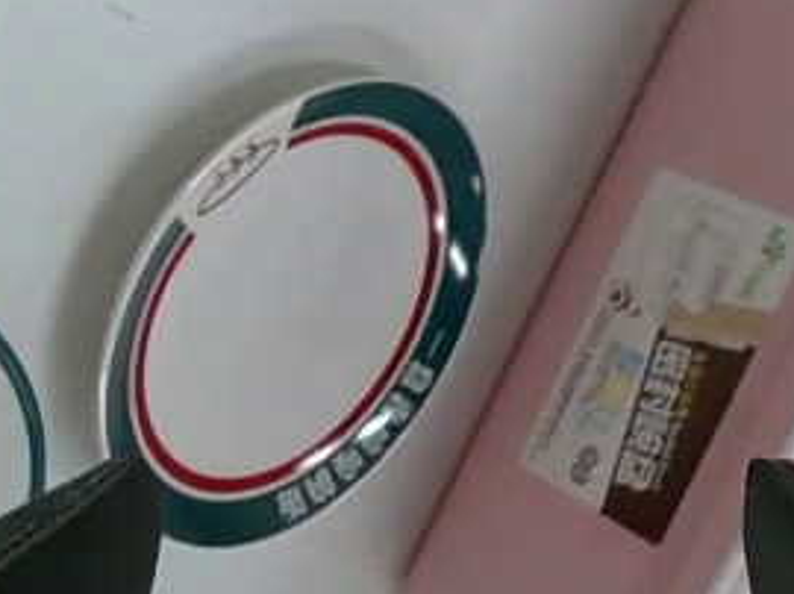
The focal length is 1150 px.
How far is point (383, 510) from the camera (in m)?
0.525
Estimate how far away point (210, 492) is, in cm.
40.6
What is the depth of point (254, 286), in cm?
38.4
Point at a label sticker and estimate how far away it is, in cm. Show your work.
Position in the image: (704, 266)
Endpoints: (591, 508), (735, 199)
Size in the image = sqrt((735 - 591)**2 + (508 - 199)**2) = 341 px
True size ~ 14.8 cm
Distance = focal length * true size / size in the image = 1150 * 14.8 / 341 = 49.9 cm
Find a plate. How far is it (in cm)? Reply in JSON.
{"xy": [292, 310], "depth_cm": 40.6}
